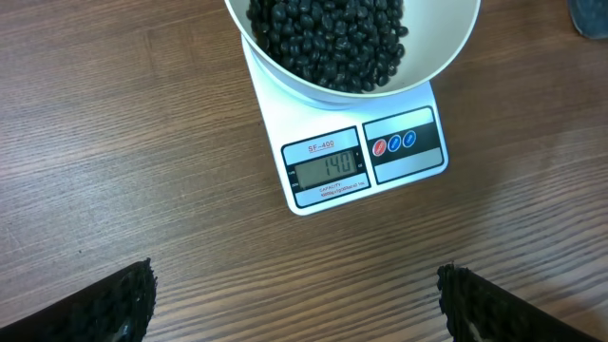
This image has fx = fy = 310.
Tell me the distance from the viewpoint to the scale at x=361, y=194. 269 millimetres
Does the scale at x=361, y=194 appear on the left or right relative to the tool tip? Right
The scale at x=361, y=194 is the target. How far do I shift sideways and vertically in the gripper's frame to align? 50 millimetres to the right, then 64 millimetres down
